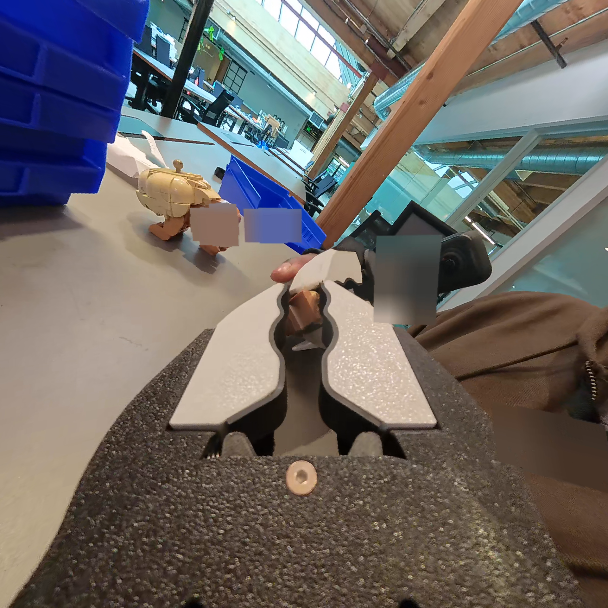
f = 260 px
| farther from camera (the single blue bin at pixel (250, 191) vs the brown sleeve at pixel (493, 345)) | The single blue bin. |
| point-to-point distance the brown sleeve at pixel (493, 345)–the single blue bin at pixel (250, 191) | 534mm. |
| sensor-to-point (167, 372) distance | 77mm. |
